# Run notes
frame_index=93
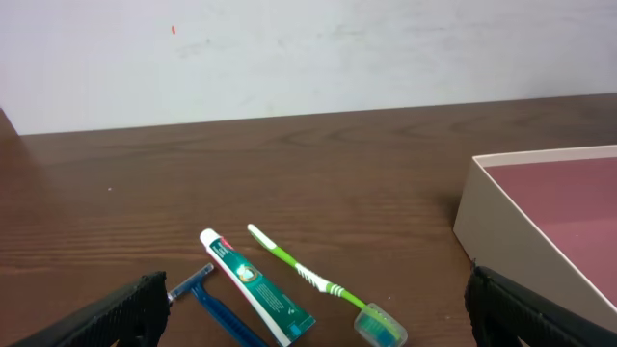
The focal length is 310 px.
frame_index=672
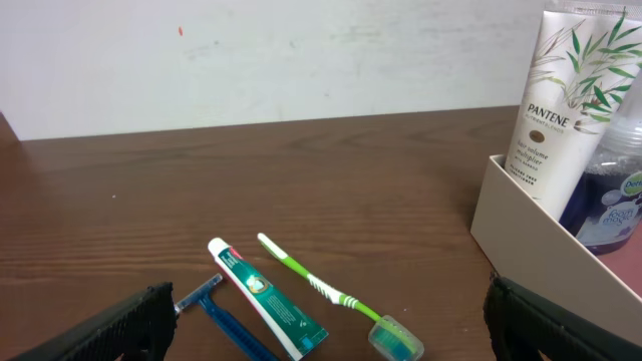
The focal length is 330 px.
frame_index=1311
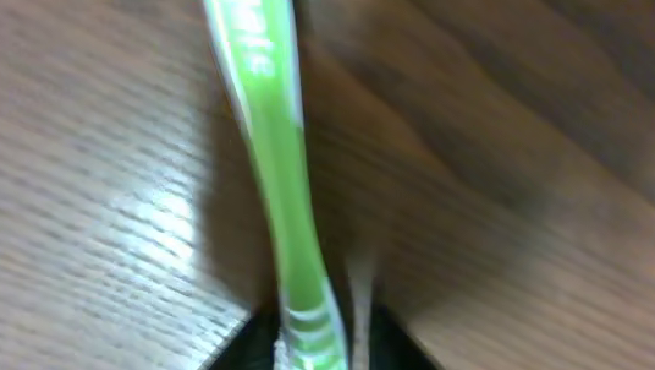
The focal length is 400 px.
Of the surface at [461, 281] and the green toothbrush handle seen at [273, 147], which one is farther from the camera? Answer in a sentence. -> It would be the surface at [461, 281].
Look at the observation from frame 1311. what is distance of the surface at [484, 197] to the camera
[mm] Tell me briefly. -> Close to 94 mm.
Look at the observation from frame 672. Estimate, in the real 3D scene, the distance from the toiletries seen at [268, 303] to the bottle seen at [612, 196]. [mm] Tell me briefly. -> Roughly 290 mm.
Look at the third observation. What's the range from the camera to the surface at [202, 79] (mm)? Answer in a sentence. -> The camera is 82 mm from the surface at [202, 79].
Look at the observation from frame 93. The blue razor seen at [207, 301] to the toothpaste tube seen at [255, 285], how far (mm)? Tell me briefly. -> Looks like 45 mm.
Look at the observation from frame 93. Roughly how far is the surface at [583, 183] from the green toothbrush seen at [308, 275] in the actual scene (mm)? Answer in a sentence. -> My estimate is 283 mm.
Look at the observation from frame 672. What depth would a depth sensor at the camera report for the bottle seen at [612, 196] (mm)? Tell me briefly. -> Maybe 257 mm.
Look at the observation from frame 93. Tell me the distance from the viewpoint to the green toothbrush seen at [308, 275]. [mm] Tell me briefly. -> 287 mm from the camera.
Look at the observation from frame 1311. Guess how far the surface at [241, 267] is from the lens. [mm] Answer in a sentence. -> It's 92 mm away.
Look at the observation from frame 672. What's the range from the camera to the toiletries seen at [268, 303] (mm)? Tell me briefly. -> Looks like 268 mm.
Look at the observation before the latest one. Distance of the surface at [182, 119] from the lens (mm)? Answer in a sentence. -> It's 599 mm away.
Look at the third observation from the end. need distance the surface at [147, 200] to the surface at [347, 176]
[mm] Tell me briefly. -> Best guess: 268 mm.
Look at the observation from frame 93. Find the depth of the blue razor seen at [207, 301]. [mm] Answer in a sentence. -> It's 275 mm away.
